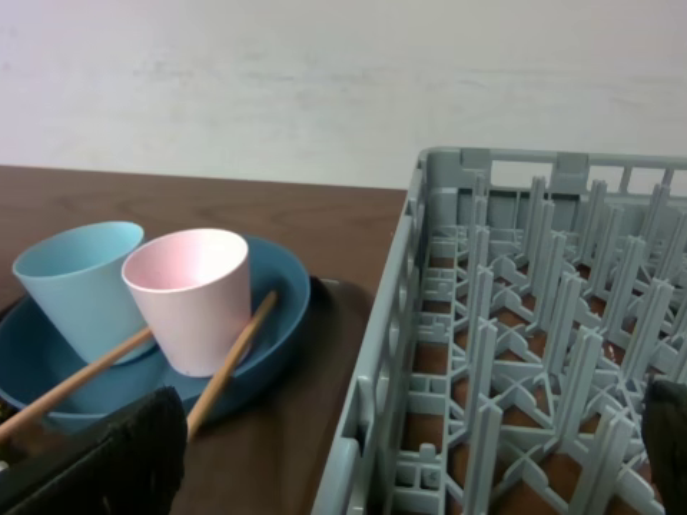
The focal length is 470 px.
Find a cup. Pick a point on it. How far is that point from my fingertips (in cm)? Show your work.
Where the fingertips would meet: at (402, 425), depth ≈ 9.5 cm
Cup: at (186, 271), depth ≈ 32.3 cm
Forward = object depth − fingertip depth = 32.3 − 9.5 = 22.8 cm
Right of the fingertips ≈ -15.1 cm
Down from the fingertips ≈ -2.4 cm
Distance = √(forward² + right² + down²) = √(22.8² + (-15.1)² + (-2.4)²) = 27.5 cm
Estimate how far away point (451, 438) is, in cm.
26.9
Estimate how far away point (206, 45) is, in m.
0.57
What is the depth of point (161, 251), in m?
0.31
